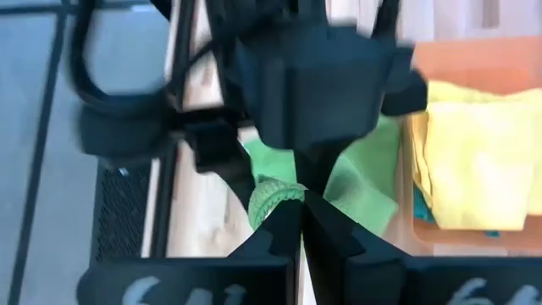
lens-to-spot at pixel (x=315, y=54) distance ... 0.1 m.
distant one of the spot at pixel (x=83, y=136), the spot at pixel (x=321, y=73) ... The spot at pixel (x=83, y=136).
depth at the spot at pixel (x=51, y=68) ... 1.7 m.
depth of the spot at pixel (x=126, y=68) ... 1.5 m.
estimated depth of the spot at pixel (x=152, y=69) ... 1.5 m.
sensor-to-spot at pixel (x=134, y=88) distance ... 1.5 m.
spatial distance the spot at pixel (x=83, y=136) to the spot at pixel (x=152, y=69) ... 1.6 m.
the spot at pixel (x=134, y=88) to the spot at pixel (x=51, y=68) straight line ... 0.6 m.
